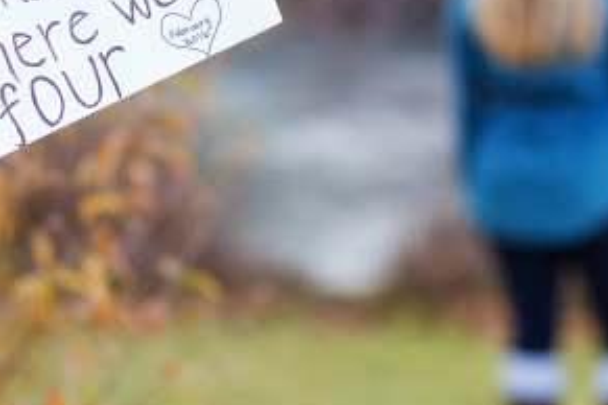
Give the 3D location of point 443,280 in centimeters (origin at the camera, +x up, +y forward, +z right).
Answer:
(-45, 1652, 80)

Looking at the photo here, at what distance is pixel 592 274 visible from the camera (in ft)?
24.9

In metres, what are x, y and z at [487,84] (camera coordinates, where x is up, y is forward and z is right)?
(0.31, 7.58, 0.48)

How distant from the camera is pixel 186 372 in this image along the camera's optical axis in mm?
5507

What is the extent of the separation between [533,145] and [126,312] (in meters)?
2.51

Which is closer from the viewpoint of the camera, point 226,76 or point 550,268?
point 550,268

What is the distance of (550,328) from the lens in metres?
7.79

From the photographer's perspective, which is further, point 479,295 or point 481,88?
point 479,295

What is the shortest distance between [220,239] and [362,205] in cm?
186

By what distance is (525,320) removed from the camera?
25.4ft

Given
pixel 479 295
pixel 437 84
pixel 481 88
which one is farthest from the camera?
pixel 437 84

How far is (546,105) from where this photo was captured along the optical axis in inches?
292

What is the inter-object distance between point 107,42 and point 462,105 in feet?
16.3

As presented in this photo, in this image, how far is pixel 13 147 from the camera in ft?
9.17

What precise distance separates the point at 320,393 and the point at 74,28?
30.9 feet

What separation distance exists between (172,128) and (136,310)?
51 centimetres

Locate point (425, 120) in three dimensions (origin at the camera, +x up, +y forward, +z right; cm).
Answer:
(58, 2039, 85)

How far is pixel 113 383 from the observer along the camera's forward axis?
18.5 feet

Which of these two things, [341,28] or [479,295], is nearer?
[479,295]

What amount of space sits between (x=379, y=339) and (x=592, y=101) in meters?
7.56

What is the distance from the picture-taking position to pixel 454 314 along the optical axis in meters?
15.9

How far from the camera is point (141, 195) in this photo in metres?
5.31

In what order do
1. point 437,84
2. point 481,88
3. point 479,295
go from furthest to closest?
point 437,84 > point 479,295 > point 481,88
